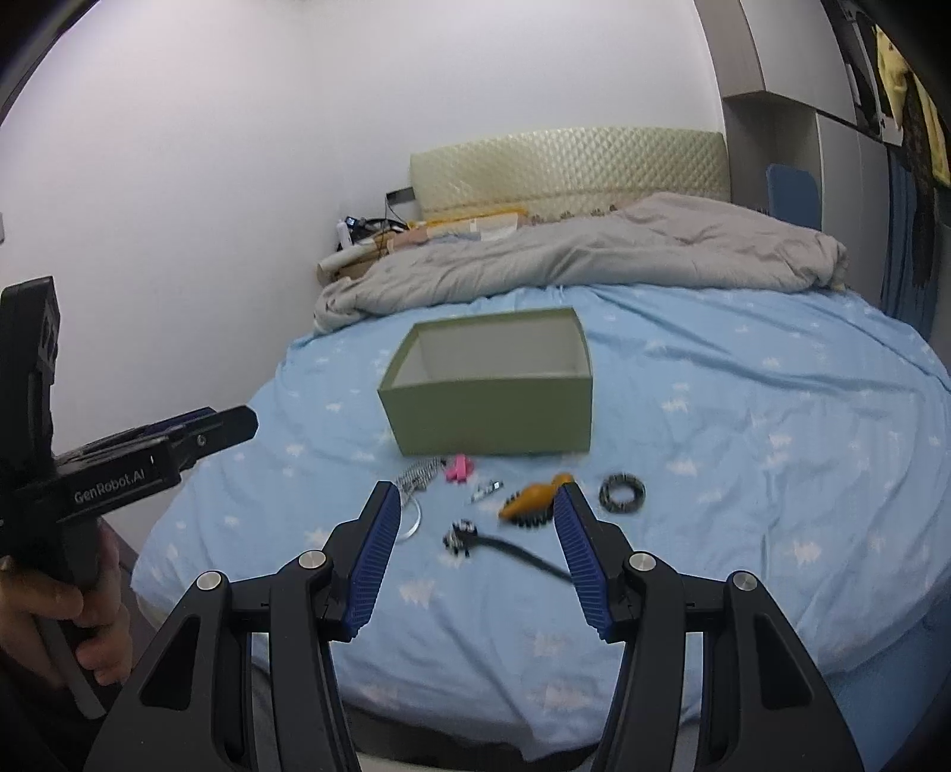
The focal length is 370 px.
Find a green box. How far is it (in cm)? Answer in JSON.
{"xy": [493, 384], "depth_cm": 38.9}
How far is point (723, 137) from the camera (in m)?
1.252
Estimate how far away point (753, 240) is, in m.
0.767
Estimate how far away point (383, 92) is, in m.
1.502
